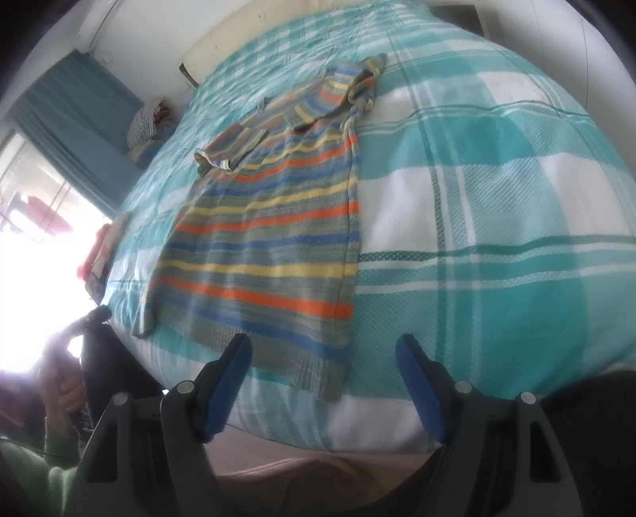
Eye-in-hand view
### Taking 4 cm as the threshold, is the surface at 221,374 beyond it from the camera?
yes

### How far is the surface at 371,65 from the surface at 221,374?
approx. 44.1 cm

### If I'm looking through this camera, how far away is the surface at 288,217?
approx. 23.0 cm

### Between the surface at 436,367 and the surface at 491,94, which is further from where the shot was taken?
the surface at 491,94

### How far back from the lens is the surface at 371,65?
approx. 28.5 cm

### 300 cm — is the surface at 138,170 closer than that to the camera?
yes

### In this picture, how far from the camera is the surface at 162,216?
approx. 48.0 cm

